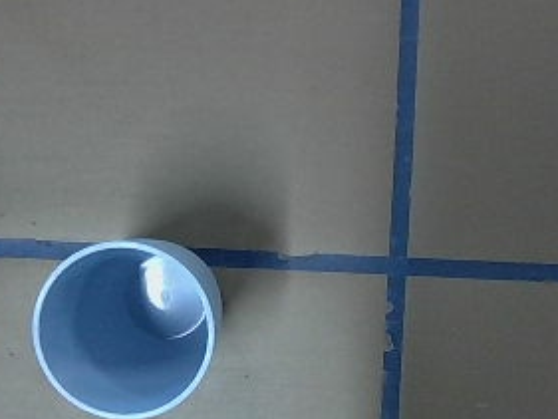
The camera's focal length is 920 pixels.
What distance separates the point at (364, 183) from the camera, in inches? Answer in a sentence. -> The range from the camera to the point at (364, 183) is 19.5 in.
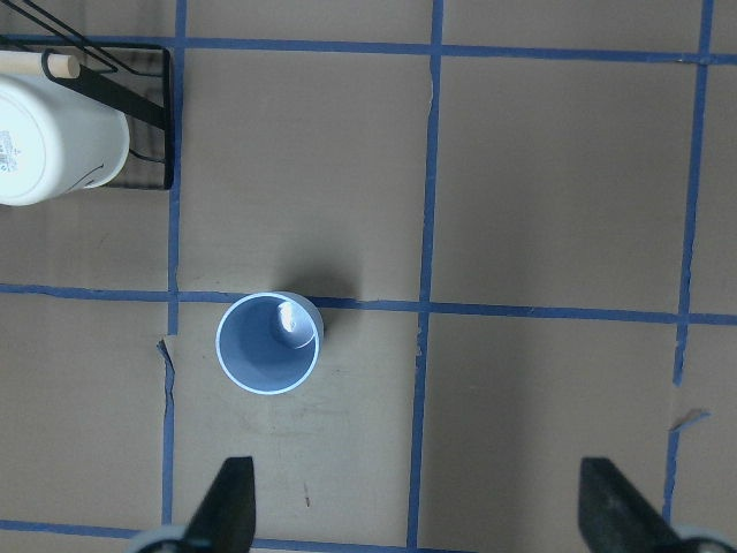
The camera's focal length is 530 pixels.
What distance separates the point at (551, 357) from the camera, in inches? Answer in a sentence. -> The range from the camera to the point at (551, 357) is 19.9 in.
